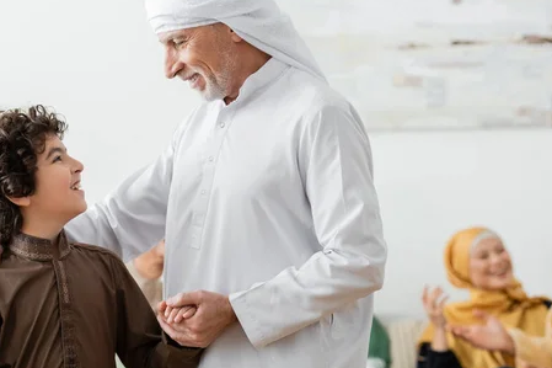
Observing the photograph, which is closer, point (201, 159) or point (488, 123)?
point (201, 159)

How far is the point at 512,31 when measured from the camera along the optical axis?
162 inches

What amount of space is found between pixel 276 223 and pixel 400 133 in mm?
2241

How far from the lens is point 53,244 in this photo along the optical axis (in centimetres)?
207

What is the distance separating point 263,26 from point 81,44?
2.57 meters

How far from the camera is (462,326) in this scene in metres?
3.64

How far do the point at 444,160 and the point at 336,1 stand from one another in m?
0.77

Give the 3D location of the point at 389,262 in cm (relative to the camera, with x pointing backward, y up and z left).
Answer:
(-425, -32, -46)

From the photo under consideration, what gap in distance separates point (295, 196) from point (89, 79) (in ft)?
8.77

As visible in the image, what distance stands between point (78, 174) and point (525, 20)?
2.46m

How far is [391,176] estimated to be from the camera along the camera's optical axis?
422cm

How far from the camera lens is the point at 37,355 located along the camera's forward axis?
199cm

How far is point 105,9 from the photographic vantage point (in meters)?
4.52

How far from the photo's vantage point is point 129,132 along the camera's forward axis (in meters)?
4.52

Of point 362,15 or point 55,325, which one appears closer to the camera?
point 55,325

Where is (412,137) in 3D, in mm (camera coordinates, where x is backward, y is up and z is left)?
(-4202, 187, -546)

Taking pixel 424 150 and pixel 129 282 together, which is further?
pixel 424 150

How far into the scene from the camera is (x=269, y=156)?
2061 mm

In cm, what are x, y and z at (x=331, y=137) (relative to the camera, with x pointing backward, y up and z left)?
(-200, 9, -11)

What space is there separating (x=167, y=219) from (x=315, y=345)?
16.4 inches

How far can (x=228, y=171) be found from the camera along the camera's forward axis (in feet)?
6.89
